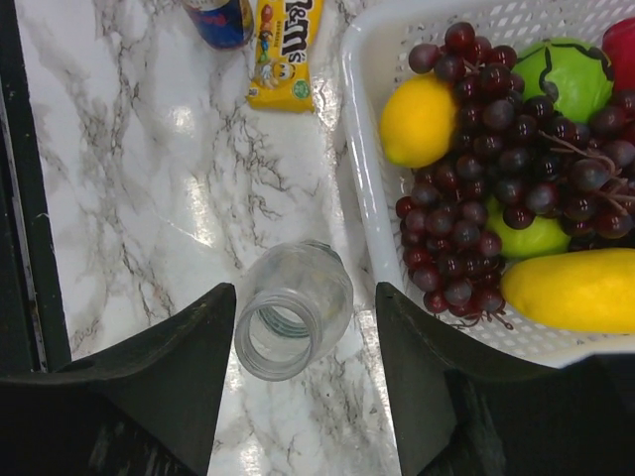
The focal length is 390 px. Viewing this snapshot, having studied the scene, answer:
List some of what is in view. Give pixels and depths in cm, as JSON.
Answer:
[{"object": "open bottle", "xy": [293, 310], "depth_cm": 14.4}]

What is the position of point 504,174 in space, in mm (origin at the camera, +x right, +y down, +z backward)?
(128, -46, -268)

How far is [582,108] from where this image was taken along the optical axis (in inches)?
10.79

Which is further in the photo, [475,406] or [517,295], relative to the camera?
[517,295]

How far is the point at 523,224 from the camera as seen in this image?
27.1 cm

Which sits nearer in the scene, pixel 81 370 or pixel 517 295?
pixel 81 370

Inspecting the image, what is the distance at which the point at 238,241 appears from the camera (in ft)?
1.188

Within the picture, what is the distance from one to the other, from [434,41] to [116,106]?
287 mm

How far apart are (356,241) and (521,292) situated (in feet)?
0.471

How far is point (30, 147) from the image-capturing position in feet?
1.204

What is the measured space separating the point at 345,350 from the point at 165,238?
0.198m

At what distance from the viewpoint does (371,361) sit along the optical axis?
362 mm

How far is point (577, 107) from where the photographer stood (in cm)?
27.4

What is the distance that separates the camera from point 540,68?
277mm

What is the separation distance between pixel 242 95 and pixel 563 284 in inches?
11.98

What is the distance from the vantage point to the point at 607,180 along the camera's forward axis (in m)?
0.241

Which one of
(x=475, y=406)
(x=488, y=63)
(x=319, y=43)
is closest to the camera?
(x=475, y=406)

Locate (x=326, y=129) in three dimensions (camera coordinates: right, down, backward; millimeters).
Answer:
(6, -102, -360)
